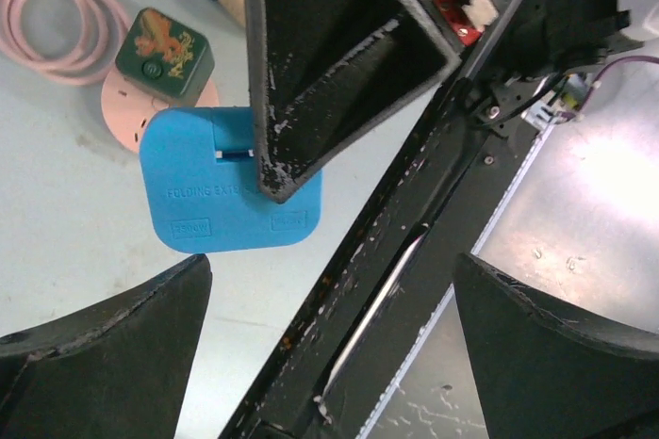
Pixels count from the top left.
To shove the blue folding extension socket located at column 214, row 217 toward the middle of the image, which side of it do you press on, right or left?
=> left
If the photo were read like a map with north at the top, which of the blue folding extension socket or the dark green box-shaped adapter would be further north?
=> the dark green box-shaped adapter
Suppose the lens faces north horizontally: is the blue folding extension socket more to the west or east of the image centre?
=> west
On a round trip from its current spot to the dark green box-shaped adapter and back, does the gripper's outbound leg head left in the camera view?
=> yes
